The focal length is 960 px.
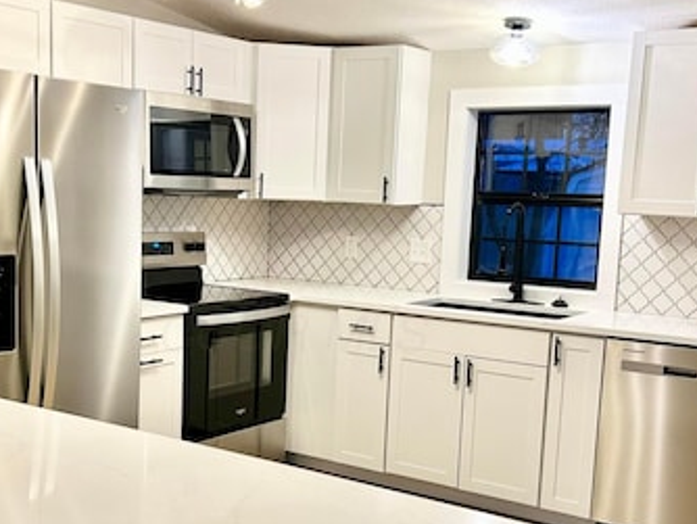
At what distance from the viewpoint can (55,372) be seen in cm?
338

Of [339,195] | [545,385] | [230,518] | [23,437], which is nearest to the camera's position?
[230,518]

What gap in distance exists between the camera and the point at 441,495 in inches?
174

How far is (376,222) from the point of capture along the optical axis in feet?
16.7

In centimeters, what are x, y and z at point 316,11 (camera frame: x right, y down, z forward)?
(-15, -114, 448)

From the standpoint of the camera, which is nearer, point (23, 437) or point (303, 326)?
point (23, 437)

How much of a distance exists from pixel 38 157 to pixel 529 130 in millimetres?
2461

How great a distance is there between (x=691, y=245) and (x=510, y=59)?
3.75 ft

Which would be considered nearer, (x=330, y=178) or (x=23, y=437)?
(x=23, y=437)

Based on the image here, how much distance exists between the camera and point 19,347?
329cm

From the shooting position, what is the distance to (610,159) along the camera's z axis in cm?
448

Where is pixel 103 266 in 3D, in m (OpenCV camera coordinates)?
(-0.93, 0.02, 3.57)

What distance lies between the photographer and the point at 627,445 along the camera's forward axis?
390cm

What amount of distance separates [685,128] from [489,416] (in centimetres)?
143

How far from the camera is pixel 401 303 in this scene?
452cm

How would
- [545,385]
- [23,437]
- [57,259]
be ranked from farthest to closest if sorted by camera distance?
1. [545,385]
2. [57,259]
3. [23,437]

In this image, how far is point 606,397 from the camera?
3.93m

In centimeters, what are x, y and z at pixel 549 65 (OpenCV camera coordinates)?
(94, -91, 463)

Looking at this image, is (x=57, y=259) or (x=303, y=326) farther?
(x=303, y=326)

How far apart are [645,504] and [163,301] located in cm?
220

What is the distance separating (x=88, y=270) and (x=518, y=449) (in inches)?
77.8

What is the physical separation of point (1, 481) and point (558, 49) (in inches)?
145

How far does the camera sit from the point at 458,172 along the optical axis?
4878 mm
